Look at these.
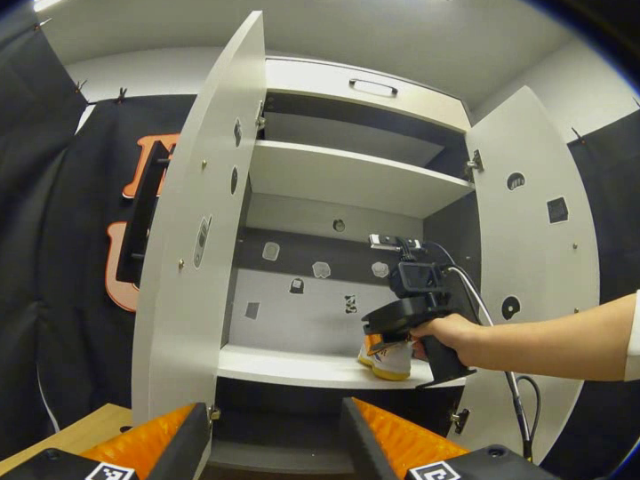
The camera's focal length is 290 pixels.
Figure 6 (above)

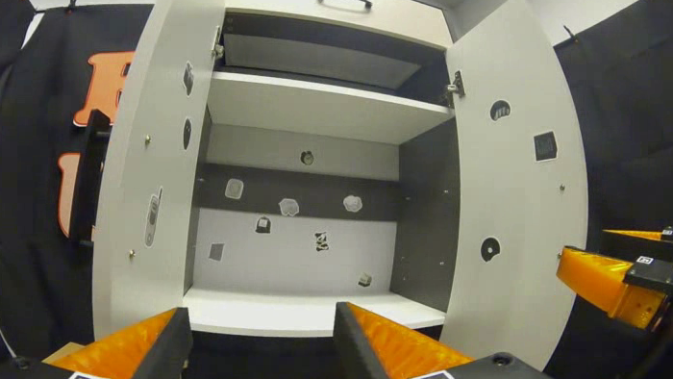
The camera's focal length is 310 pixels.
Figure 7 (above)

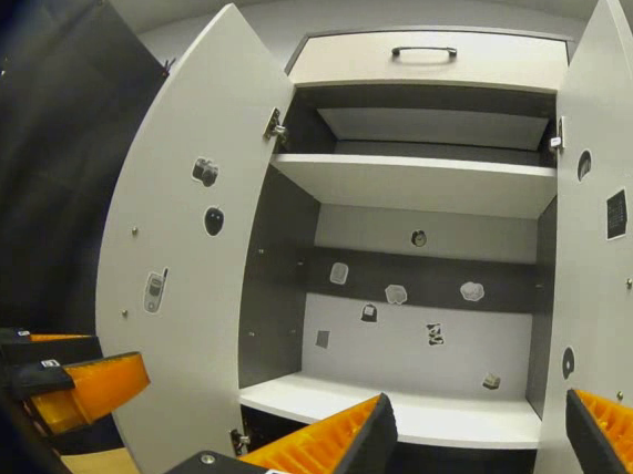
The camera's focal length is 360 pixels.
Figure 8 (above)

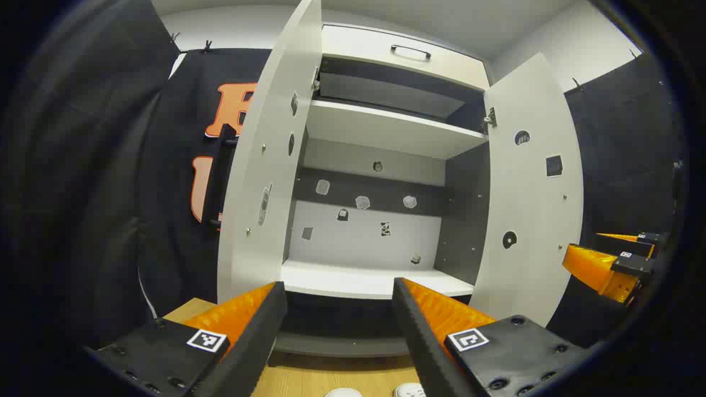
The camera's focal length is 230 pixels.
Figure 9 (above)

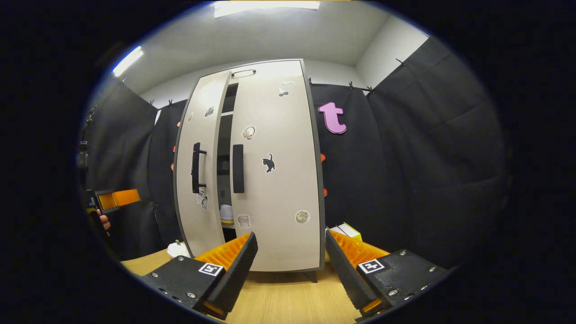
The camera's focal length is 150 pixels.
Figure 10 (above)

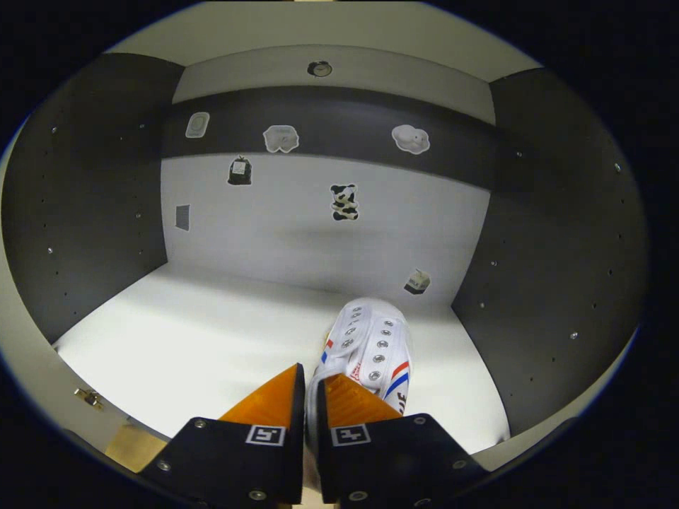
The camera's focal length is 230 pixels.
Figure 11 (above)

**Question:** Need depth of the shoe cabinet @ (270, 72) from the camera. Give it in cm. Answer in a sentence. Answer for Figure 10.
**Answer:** It's roughly 52 centimeters from the lens.

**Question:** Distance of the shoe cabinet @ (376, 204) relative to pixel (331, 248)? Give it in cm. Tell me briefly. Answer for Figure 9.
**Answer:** approx 20 centimeters

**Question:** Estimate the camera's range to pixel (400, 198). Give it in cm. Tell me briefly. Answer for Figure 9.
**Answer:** Roughly 69 centimeters.

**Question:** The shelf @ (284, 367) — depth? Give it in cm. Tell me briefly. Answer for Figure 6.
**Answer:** Around 44 centimeters.

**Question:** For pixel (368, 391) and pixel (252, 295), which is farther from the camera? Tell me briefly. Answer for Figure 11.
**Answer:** Pixel (252, 295).

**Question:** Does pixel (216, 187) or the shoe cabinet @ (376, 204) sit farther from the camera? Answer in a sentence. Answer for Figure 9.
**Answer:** The shoe cabinet @ (376, 204) sits farther back.

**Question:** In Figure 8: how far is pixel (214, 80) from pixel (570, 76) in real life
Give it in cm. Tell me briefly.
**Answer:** Around 51 centimeters, point to point.

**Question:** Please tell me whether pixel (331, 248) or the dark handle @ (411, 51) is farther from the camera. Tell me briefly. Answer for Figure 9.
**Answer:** Pixel (331, 248), by depth.

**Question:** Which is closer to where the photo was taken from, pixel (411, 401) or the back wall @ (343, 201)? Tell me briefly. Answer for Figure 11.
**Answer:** Pixel (411, 401).

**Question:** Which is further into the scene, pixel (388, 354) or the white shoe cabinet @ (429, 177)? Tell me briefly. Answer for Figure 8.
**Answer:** pixel (388, 354)

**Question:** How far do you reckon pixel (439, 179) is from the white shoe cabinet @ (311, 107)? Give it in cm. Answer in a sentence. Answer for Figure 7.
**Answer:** I'd say 29 centimeters.

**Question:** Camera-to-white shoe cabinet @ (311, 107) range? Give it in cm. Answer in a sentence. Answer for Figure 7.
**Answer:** It's 54 centimeters away.

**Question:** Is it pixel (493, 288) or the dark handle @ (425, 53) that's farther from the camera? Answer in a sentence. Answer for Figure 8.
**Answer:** That's pixel (493, 288).

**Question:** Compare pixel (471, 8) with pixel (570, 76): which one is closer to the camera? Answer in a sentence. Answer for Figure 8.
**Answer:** Pixel (570, 76) is closest.

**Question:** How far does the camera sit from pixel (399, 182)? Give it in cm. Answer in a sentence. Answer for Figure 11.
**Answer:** That's 28 centimeters.

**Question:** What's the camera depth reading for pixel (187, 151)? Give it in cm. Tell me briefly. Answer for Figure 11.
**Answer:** 25 centimeters, roughly.

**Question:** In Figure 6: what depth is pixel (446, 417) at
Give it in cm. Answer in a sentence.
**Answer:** The camera is 43 centimeters from pixel (446, 417).

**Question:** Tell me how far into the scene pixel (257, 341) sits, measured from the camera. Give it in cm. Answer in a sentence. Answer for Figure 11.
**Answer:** I'd estimate 21 centimeters.

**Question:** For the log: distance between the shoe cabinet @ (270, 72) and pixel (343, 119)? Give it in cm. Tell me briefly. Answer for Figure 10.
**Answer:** 72 centimeters or so.

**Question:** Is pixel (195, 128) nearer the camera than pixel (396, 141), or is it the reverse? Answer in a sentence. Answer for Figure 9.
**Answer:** Pixel (396, 141) is closer to the camera.

